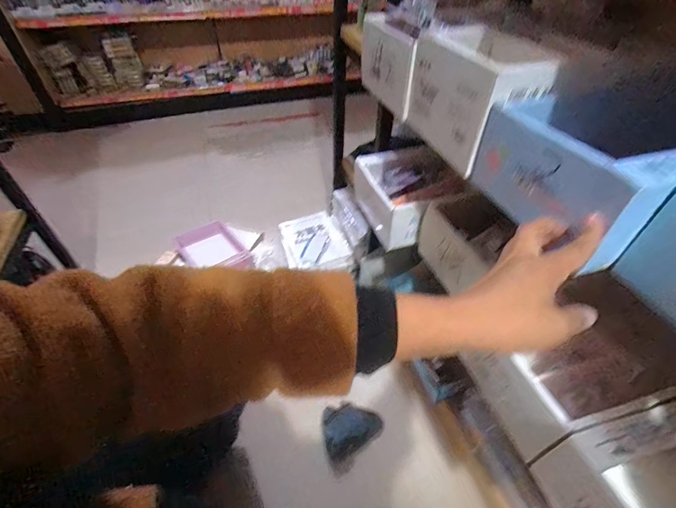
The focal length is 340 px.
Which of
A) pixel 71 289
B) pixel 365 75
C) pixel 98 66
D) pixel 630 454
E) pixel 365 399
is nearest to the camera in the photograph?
pixel 71 289

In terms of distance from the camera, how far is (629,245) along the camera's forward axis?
299 mm

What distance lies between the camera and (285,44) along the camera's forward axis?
210.4 cm

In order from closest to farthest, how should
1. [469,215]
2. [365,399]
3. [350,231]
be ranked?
[469,215]
[365,399]
[350,231]

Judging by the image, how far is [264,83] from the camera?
202.0cm

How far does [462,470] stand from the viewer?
0.811 m

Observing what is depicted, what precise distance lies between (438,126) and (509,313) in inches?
12.35

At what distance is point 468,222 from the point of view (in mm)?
612

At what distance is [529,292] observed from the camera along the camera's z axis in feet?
0.784

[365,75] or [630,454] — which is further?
[365,75]

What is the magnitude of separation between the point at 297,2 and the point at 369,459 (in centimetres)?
235.7

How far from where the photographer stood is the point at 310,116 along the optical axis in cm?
209.8

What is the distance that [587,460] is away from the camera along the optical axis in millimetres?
338

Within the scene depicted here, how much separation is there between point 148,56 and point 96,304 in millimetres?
2049

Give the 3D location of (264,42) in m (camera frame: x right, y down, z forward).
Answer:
(-0.457, -1.304, 2.107)

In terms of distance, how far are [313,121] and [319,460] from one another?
6.082ft

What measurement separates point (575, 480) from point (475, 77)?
0.445m

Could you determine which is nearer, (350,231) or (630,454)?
(630,454)

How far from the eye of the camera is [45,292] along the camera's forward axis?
215 mm

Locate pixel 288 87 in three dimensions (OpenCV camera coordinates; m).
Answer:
(-0.306, -1.017, 2.087)

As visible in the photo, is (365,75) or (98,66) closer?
(365,75)

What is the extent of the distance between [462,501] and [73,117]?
2375mm

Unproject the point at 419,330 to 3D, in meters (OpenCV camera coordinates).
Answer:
(0.059, 0.056, 0.249)
